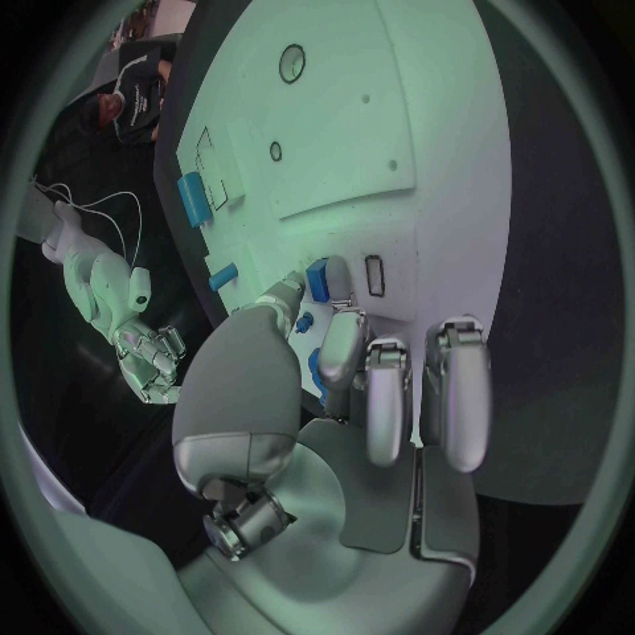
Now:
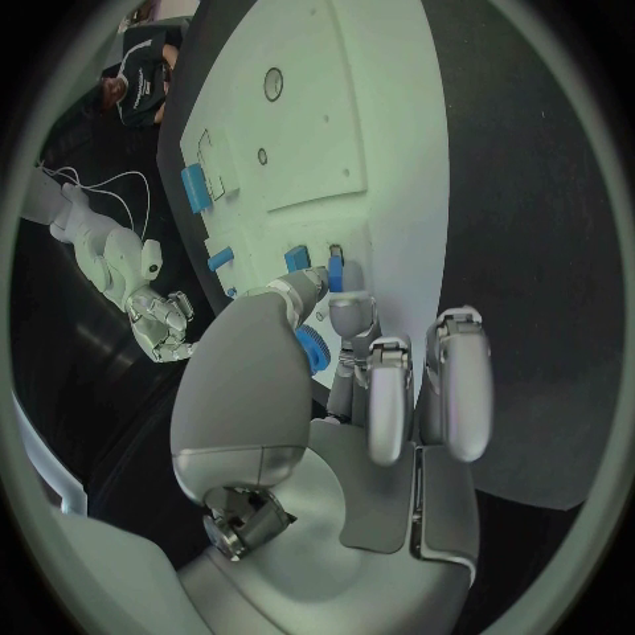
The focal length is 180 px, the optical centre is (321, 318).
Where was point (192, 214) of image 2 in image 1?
[190, 229]
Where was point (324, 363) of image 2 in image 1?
hidden
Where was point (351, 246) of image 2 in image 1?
[395, 257]
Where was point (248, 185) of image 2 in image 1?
[255, 189]
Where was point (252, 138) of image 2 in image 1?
[262, 130]
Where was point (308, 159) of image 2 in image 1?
[340, 149]
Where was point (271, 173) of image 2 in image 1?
[287, 172]
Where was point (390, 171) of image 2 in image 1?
[445, 165]
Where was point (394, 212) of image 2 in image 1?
[449, 215]
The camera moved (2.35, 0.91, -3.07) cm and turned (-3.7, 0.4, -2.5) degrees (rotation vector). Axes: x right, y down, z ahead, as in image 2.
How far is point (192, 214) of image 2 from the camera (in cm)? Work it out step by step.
In image 1: (190, 229)
Lens distortion: too large to triangulate
Depth by eye ≈ 33.7 cm
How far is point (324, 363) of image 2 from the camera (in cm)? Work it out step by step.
In image 1: hidden, so can't triangulate
Depth by eye ≈ 24.0 cm
